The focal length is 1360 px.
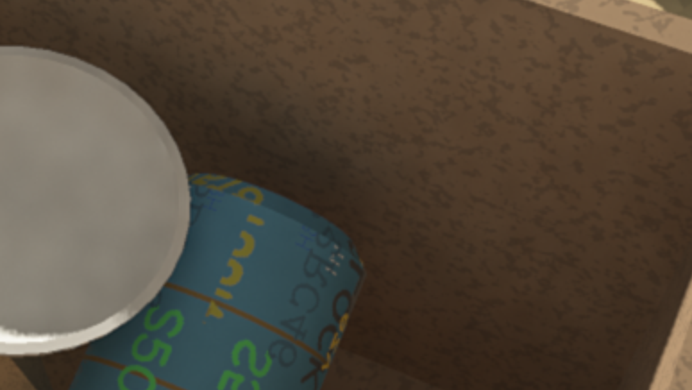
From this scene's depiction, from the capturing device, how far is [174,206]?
36.0 cm

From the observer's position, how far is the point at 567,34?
32.6 cm

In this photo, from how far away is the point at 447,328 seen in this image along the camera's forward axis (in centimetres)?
46.5

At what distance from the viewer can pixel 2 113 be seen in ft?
1.23

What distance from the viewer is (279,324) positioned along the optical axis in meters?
0.36
